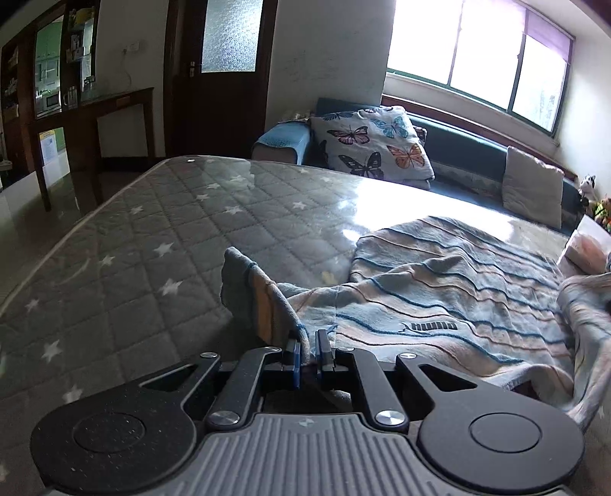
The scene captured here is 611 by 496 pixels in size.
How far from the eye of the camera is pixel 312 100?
1.70 m

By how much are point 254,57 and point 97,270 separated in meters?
2.23

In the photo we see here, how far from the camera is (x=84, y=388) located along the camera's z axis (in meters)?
0.17

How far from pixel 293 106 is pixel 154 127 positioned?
119.4 cm

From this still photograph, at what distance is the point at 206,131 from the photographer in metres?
2.04

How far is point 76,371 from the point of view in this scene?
7.11 inches

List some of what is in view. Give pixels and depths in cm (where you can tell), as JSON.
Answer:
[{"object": "bright window", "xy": [477, 61]}, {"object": "blue couch", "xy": [469, 152], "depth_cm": 160.6}, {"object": "mattress", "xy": [172, 244], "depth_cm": 33.6}, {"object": "butterfly pillow", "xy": [376, 143], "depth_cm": 140.5}, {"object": "small dark logo", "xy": [429, 327], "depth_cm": 24.0}]

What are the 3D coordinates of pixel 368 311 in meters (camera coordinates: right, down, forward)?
(0.054, 0.039, 0.253)

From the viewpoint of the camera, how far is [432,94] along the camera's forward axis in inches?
78.43

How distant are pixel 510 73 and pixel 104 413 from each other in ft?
10.87

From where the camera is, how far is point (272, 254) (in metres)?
0.34

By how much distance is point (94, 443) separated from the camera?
0.04m

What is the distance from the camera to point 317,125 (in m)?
1.47

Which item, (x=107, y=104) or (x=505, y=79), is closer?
(x=107, y=104)

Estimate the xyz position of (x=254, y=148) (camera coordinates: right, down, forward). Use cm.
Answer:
(-23.9, -53.4, 117.3)

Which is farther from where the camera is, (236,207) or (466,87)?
(466,87)

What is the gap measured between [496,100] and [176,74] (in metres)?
2.95
